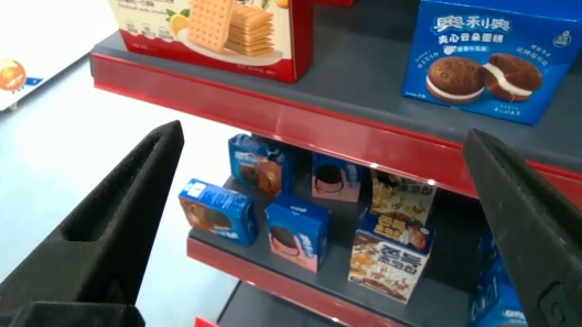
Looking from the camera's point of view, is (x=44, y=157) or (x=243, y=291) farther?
(x=44, y=157)

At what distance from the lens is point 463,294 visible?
24.30 inches

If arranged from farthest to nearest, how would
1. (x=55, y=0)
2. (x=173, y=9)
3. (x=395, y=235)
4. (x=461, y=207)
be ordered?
(x=55, y=0)
(x=461, y=207)
(x=395, y=235)
(x=173, y=9)

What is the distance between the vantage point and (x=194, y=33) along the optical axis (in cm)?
34.7

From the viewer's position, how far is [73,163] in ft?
4.807

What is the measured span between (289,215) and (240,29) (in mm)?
333

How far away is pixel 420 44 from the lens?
290mm

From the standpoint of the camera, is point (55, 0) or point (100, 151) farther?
point (55, 0)

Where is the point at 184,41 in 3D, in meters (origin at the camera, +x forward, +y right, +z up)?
(0.360, -0.106, 0.122)

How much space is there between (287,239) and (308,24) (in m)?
0.381

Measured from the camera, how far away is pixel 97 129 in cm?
158.1

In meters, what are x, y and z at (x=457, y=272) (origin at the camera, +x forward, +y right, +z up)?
(0.644, 0.298, -0.194)

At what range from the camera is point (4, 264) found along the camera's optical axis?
1.190 m

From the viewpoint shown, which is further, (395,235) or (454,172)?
(395,235)

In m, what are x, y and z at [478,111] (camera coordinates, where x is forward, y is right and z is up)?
(0.308, 0.162, 0.045)

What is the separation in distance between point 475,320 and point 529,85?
1.387 feet

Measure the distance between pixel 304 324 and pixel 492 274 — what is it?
1.779 ft

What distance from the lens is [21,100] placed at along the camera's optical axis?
174.4 centimetres

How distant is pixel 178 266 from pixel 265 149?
25.49 inches

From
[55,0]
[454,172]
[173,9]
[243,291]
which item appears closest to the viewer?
[454,172]

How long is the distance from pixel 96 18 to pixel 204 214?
187.5 cm

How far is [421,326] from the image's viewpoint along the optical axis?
583 millimetres

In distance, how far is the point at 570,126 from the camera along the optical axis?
0.294 m
